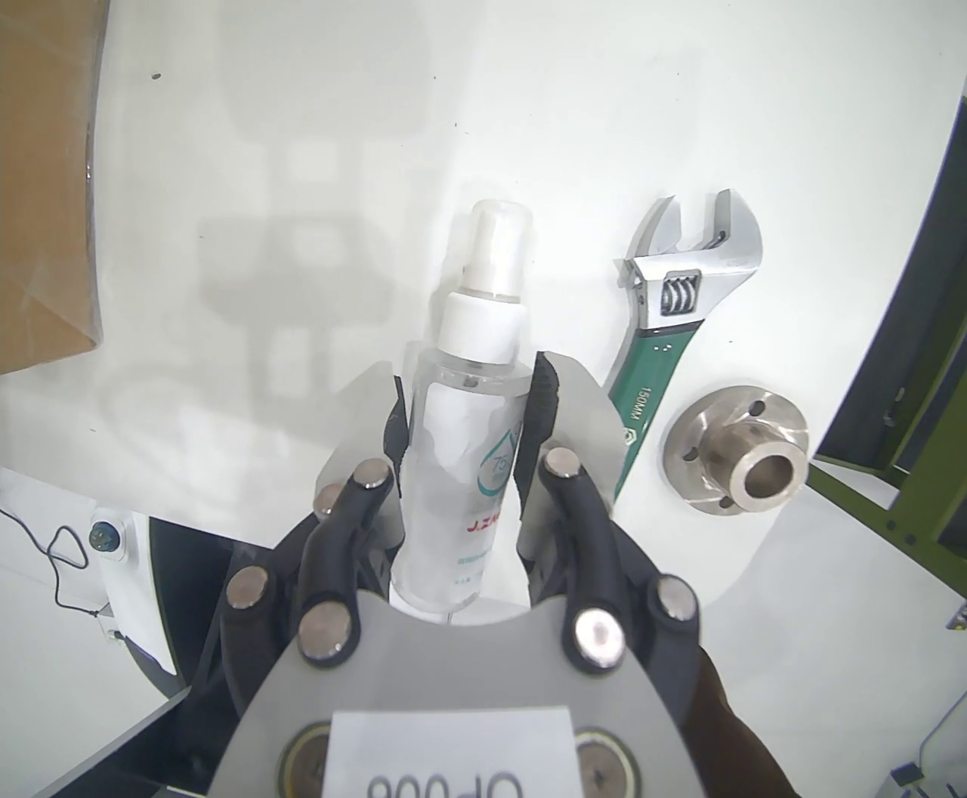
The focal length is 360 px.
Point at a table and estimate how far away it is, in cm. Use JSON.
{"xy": [303, 151], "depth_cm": 12.6}
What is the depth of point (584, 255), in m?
0.13
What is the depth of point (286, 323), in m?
0.14
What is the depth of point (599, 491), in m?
0.09
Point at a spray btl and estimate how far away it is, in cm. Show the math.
Position in the image: (461, 453)
Edges: (412, 396), (522, 418)
Size in the image = sqrt((522 - 412)^2 + (418 - 396)^2) = 112 px
Physical size ≈ 3.5 cm
Depth = focal length * physical size / size in the image = 360 * 3.5 / 112 = 11.2 cm
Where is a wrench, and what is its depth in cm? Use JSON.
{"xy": [666, 334], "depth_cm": 13.1}
